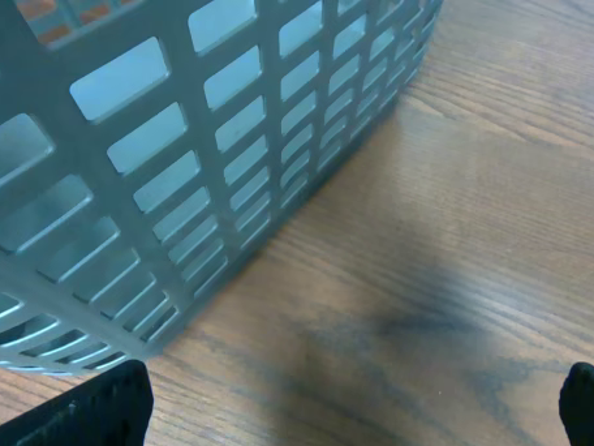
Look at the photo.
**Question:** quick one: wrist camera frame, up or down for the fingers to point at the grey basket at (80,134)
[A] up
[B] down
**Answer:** [A]

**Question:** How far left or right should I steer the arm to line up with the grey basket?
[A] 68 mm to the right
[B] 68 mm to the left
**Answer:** [B]

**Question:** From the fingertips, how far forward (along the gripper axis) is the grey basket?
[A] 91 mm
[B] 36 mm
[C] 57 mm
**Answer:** [B]

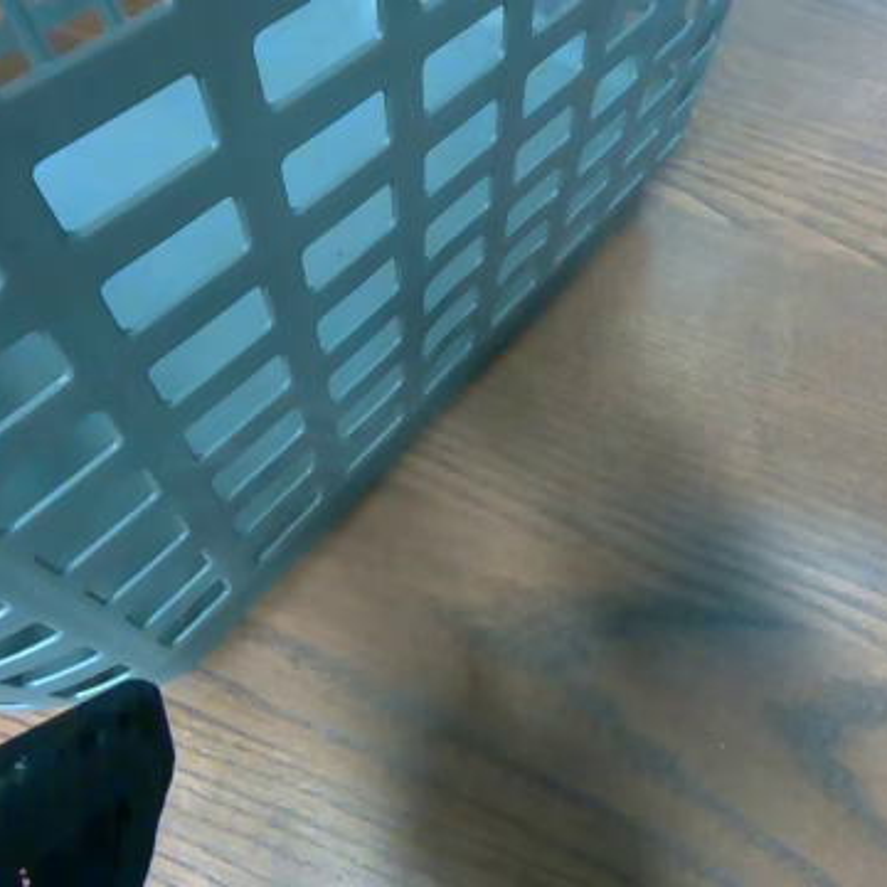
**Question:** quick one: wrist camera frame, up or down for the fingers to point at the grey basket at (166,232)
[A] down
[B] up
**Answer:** [B]

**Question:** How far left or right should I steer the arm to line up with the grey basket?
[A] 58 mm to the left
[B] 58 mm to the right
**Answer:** [A]

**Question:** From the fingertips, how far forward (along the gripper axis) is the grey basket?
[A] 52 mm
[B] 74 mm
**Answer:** [A]

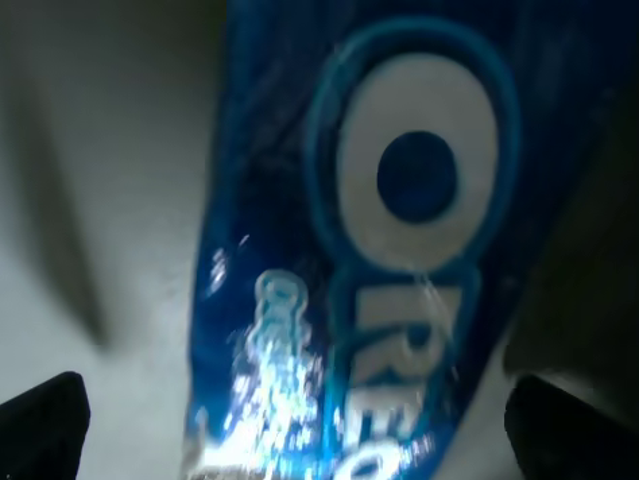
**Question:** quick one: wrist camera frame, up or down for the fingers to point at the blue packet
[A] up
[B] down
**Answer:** [A]

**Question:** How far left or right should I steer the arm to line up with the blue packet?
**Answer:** 17 mm to the right

